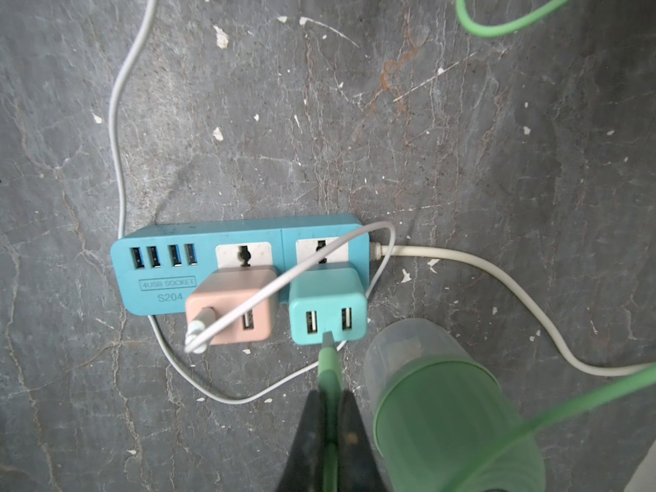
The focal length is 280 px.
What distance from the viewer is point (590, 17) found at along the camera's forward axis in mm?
180

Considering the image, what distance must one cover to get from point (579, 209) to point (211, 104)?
28.5 cm

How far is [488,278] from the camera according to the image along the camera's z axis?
226 mm

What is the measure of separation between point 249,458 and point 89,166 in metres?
0.256

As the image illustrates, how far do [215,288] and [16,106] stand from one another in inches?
6.48

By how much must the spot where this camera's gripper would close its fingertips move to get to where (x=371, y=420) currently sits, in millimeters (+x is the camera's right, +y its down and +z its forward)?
(37, 101, 160)

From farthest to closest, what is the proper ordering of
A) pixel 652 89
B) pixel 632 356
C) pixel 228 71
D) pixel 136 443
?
pixel 632 356 > pixel 136 443 > pixel 652 89 > pixel 228 71

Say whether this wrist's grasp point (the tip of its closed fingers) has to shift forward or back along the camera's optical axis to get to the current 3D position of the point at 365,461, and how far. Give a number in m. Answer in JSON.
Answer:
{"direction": "back", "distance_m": 0.031}

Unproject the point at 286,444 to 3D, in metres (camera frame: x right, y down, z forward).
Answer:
(-0.038, 0.171, 0.256)

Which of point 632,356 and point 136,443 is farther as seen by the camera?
point 632,356

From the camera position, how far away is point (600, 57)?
0.187 meters

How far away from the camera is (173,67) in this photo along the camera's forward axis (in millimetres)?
170

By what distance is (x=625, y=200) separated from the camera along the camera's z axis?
21.7 cm

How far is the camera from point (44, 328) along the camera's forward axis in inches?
8.18

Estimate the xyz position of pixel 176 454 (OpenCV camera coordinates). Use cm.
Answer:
(-13.4, 17.4, 24.9)

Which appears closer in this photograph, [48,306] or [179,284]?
[179,284]

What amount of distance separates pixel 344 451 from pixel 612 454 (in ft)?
1.413

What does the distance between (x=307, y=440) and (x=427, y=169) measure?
18.1cm

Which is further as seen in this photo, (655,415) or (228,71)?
(655,415)

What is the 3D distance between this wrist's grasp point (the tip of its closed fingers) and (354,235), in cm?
9.1

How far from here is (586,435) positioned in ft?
0.942

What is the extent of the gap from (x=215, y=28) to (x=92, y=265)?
16.9cm

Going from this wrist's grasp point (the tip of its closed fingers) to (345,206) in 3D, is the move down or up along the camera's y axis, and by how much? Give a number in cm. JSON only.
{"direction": "up", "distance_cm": 7.7}

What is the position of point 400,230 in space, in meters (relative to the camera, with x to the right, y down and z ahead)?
(0.056, -0.011, 0.209)

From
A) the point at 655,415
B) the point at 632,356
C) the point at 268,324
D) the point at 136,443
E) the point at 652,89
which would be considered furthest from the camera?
the point at 655,415

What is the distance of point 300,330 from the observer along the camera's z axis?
5.46 inches

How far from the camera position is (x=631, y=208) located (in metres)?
0.220
